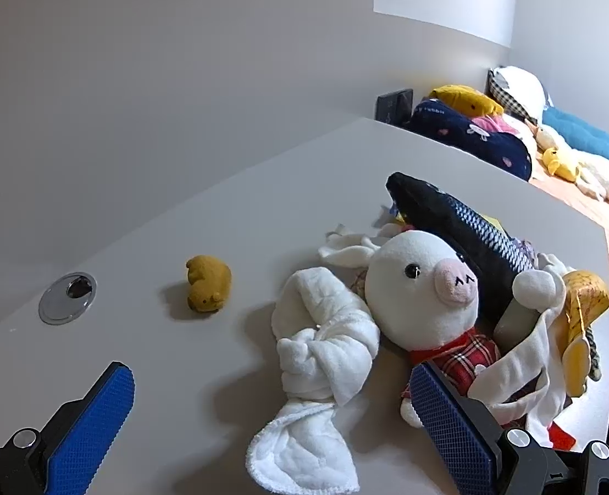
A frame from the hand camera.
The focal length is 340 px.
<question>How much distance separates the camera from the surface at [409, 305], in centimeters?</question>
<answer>19.6</answer>
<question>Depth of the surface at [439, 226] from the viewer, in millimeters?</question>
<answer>242</answer>
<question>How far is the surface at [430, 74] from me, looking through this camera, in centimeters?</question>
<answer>80.5</answer>
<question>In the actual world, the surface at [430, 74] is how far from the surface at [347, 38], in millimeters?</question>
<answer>454</answer>
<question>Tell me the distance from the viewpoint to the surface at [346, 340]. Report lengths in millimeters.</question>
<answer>180</answer>
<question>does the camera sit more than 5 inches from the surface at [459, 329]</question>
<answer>yes</answer>
